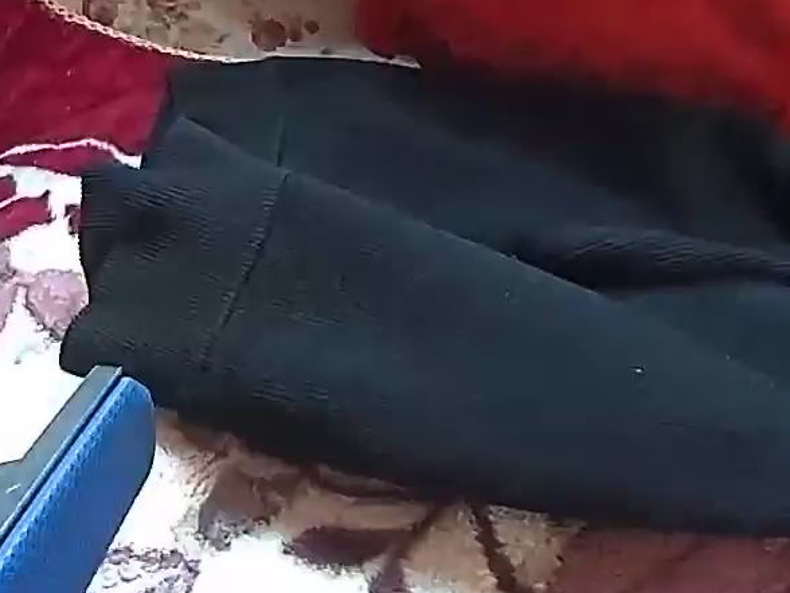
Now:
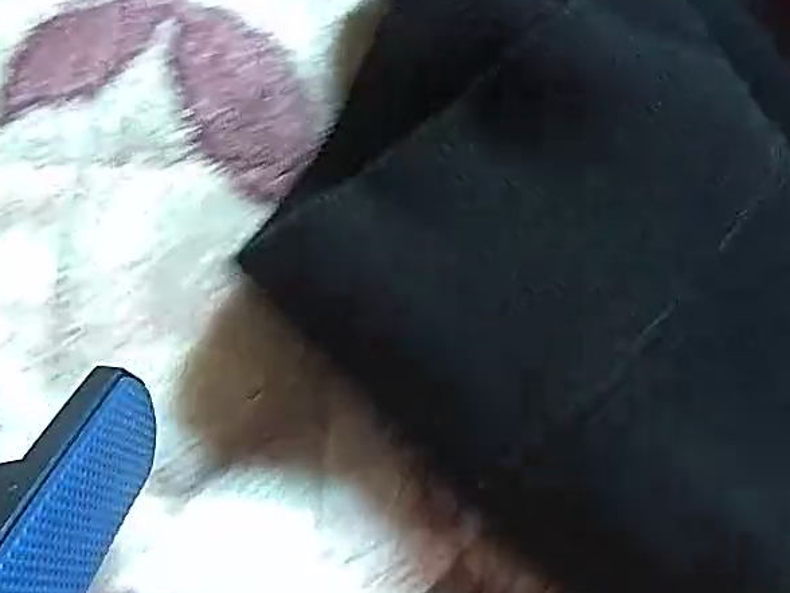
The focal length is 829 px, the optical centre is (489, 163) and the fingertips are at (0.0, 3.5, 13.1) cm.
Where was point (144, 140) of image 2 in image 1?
[26, 347]
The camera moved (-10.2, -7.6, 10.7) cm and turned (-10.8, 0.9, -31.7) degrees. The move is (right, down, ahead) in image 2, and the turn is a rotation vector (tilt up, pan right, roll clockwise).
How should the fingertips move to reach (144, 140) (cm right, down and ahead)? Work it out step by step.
In image 1: (26, 347)
Lens distortion: too large to triangulate
Depth by eye: about 15.2 cm
Right of the camera: about -6.7 cm
Down from the camera: about -0.4 cm
Offset = (right, down, depth) - fingertips = (-6.7, -0.4, 15.2) - (0.0, 3.5, 13.1) = (-6.7, -3.9, 2.1) cm
If I closed now, would that point be between the fingertips? no
